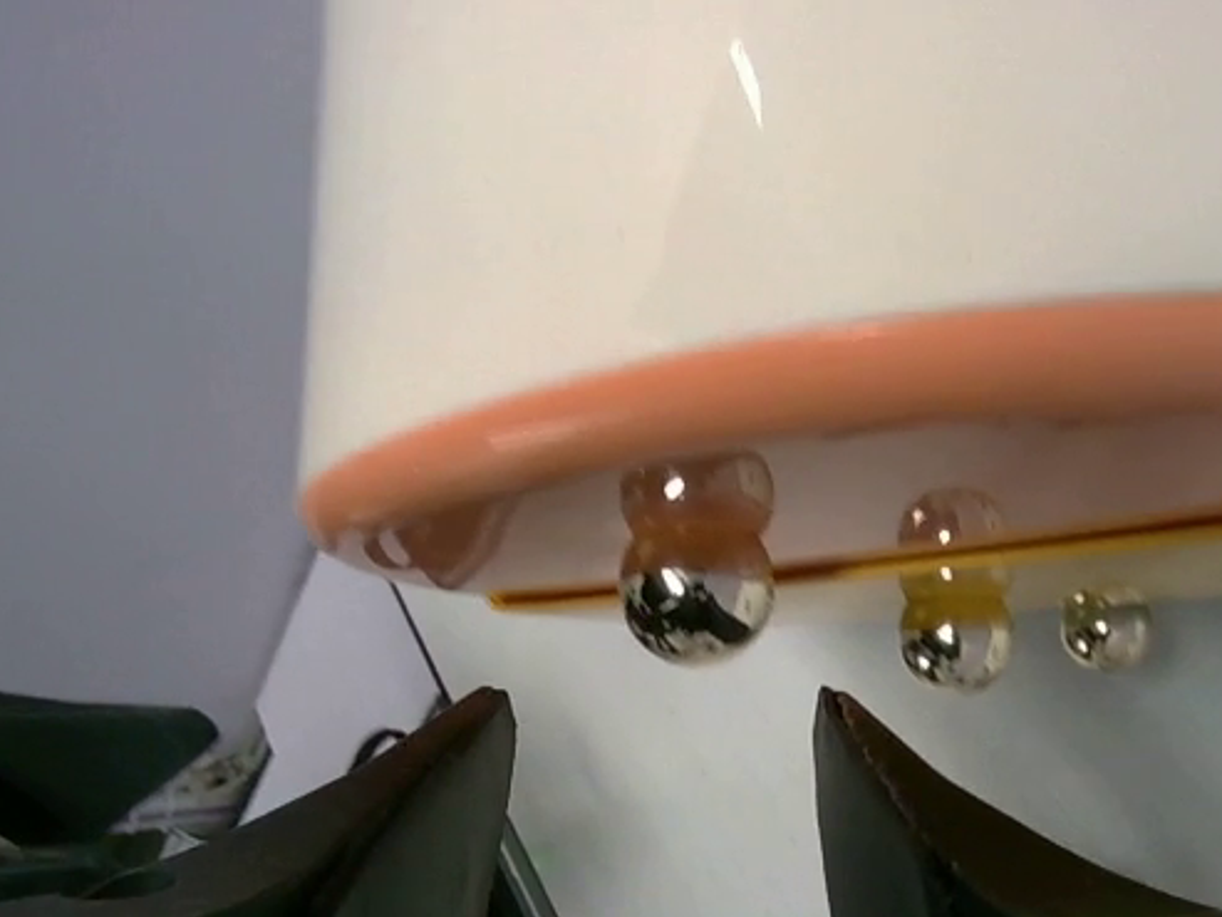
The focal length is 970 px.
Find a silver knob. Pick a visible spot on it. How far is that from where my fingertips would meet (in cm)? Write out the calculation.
Where the fingertips would meet: pixel (663, 712), depth ≈ 14.9 cm
Silver knob: pixel (1104, 620), depth ≈ 24.3 cm
Forward = object depth - fingertip depth = 24.3 - 14.9 = 9.4 cm
Right of the fingertips ≈ 10.7 cm
Down from the fingertips ≈ -1.2 cm
Straight-line distance = √(forward² + right² + down²) = √(9.4² + 10.7² + (-1.2)²) = 14.3 cm
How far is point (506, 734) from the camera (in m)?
0.145
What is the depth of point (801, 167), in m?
0.084
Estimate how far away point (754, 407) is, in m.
0.089
